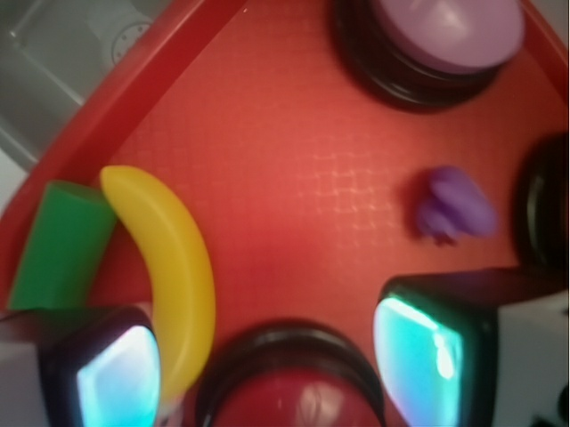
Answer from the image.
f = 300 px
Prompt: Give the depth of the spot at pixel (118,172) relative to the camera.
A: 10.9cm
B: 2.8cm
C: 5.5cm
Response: A

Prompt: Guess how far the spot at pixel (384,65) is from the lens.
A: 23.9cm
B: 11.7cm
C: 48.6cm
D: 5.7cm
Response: B

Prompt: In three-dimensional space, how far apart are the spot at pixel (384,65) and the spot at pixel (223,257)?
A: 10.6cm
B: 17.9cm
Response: A

